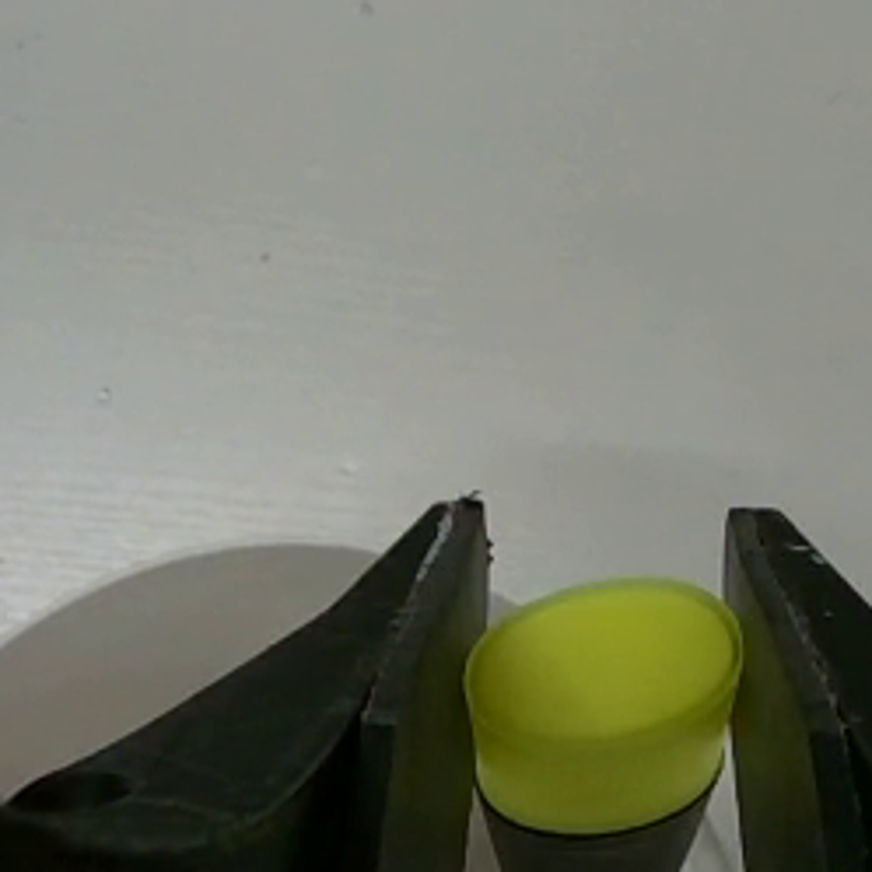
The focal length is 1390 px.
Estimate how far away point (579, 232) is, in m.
0.358
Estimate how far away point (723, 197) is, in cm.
36.0
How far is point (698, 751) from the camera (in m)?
0.125
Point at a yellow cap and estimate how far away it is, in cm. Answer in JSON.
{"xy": [600, 691], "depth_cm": 12.0}
